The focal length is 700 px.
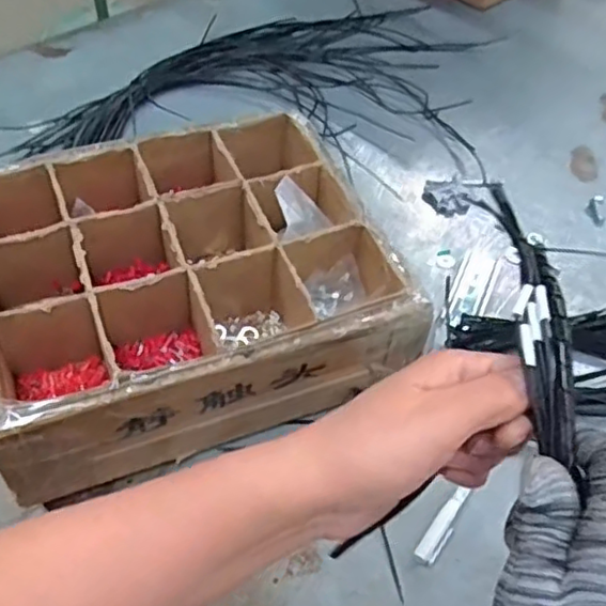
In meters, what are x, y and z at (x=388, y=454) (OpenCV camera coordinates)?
(0.036, 0.064, 0.291)

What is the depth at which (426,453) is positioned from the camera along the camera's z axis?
29.4cm

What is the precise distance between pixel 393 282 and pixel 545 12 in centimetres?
70.3

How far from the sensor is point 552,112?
86.2 centimetres

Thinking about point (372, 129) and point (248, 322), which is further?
point (372, 129)

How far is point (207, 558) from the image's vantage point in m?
0.299

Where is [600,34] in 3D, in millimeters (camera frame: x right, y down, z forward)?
(407, -367, 975)

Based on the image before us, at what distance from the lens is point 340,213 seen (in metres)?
0.615

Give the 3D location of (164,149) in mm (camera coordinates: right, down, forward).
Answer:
(-129, -142, 644)

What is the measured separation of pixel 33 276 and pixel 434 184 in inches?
17.02

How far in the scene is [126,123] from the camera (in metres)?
0.819

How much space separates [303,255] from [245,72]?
0.406 metres

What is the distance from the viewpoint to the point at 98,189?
63.9cm

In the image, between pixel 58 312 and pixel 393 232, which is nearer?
pixel 58 312

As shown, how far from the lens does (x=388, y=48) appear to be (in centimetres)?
95.0

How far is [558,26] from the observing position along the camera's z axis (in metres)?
1.000

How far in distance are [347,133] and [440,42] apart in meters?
0.252

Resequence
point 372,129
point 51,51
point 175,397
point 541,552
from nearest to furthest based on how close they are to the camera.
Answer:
1. point 541,552
2. point 175,397
3. point 372,129
4. point 51,51

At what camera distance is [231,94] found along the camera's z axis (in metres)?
0.891

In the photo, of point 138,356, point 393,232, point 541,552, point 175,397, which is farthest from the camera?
point 393,232

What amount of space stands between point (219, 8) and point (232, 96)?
7.18 inches

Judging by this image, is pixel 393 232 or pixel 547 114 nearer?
pixel 393 232

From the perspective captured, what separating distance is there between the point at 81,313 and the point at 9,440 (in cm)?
11.7
